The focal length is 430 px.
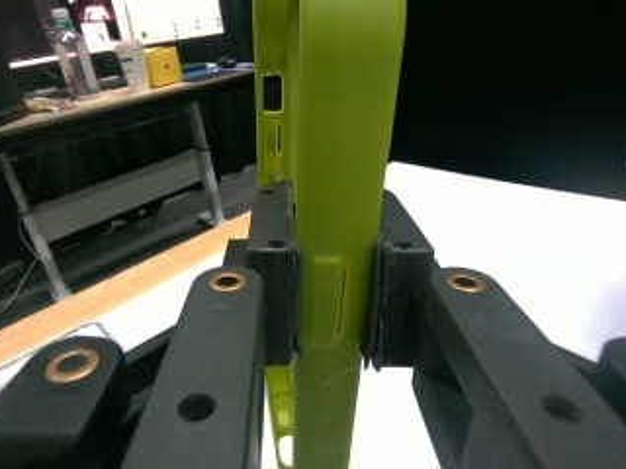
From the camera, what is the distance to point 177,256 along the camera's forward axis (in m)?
0.547

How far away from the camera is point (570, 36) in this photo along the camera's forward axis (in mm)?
745

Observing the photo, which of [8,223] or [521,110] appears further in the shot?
[8,223]

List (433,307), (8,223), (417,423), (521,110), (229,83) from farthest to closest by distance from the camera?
(8,223), (229,83), (521,110), (417,423), (433,307)

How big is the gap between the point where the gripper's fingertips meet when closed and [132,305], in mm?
377

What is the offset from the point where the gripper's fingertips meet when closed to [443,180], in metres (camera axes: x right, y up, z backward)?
(0.188, 0.082, -0.527)

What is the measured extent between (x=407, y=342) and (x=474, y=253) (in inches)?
15.79

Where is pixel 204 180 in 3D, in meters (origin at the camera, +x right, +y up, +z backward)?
(-0.494, 0.243, -1.906)

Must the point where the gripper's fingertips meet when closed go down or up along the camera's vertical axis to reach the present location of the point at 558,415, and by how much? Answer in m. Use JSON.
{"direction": "down", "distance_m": 0.021}

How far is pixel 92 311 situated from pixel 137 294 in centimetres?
5.0

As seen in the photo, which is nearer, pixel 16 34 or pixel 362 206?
pixel 362 206

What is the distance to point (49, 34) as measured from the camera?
1.349m

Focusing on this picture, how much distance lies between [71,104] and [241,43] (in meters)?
1.315

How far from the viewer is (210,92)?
1.292m

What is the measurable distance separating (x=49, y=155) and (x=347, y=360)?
179.2cm

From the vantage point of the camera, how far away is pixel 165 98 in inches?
46.78

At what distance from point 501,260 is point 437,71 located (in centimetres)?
71.1

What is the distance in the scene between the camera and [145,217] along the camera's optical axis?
2.196 metres

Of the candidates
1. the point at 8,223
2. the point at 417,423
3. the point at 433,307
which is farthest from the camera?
the point at 8,223

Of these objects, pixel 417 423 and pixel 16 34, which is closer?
pixel 417 423

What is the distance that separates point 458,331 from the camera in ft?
0.220

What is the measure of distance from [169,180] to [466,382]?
1.947 meters

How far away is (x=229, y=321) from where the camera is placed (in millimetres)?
66

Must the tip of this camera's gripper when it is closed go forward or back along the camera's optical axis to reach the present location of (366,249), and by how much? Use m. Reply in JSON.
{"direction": "back", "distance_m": 0.027}

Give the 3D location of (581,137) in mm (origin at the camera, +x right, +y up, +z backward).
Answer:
(481, 173, -782)

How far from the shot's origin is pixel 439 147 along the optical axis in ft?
3.572

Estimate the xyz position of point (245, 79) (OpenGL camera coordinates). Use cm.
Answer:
(-21.9, 50.0, -135.7)
